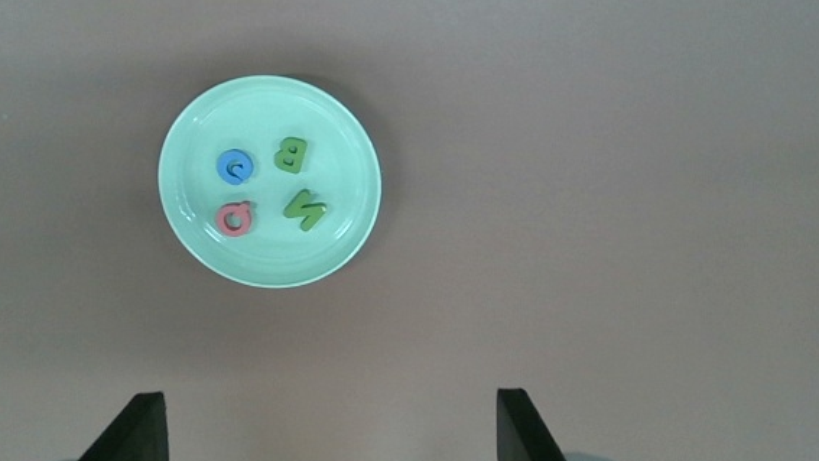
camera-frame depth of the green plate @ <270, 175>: 20.3 in
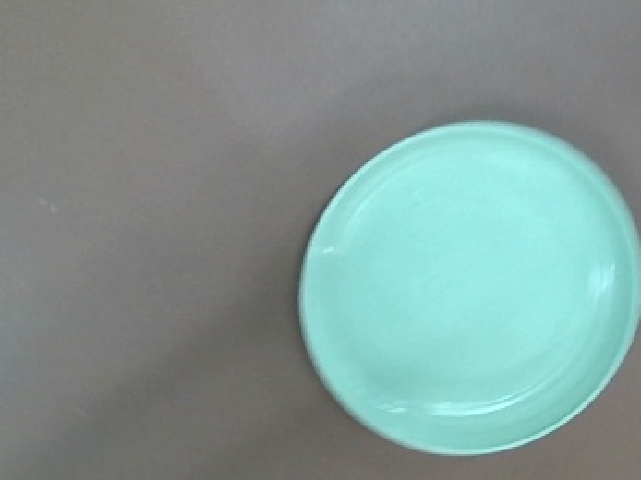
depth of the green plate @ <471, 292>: 17.0 in
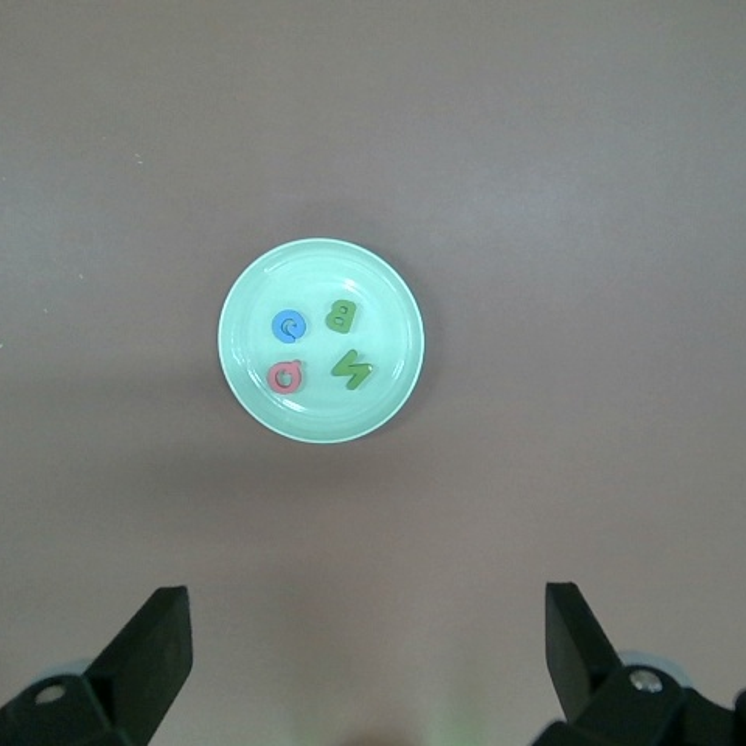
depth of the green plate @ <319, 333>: 23.5 in
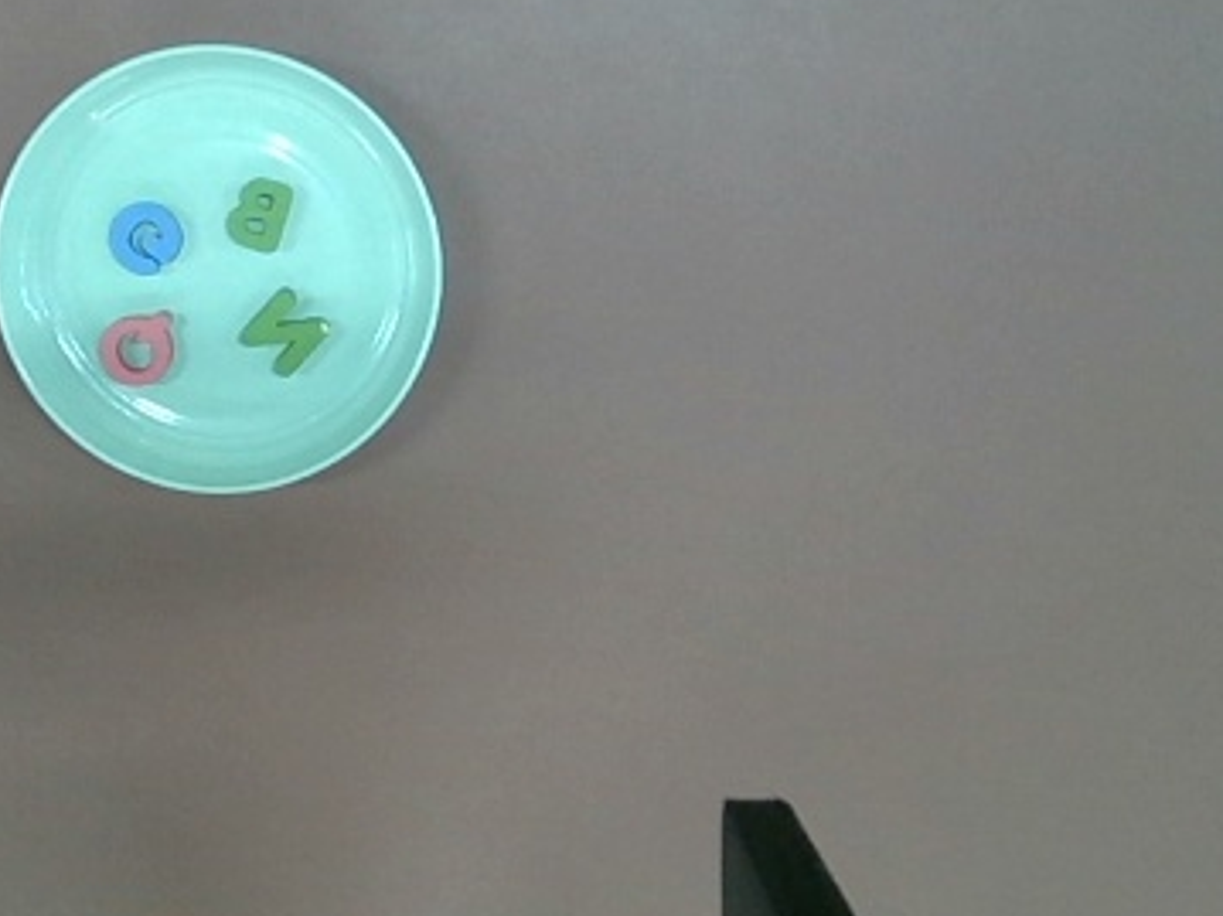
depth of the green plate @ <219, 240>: 23.5 in
